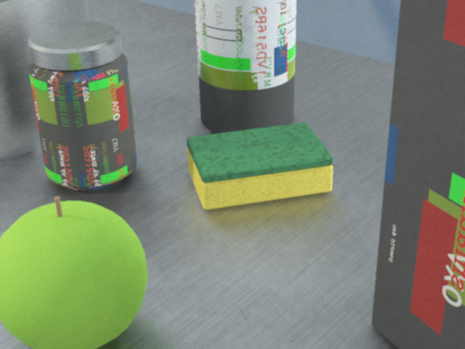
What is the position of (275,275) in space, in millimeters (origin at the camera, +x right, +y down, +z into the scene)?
(24, 58, 421)

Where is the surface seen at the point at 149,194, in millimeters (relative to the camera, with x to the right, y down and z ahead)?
(-56, 14, 503)

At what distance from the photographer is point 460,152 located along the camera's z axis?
293 mm

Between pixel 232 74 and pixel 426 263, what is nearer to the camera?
pixel 426 263

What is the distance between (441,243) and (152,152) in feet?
0.936

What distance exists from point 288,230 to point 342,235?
0.033m

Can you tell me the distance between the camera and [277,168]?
479 mm

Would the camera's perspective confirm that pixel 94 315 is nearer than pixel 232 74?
Yes

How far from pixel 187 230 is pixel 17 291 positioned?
14.9cm

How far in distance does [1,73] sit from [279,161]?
20.7cm

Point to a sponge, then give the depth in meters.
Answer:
[259,165], 0.479 meters

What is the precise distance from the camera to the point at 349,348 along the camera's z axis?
368 millimetres

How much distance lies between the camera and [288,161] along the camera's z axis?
19.03 inches

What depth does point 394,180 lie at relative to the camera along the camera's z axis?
0.334m

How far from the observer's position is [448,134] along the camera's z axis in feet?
0.972

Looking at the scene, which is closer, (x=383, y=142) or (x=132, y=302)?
(x=132, y=302)

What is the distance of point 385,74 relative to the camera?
0.679 m

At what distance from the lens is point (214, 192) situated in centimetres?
47.6
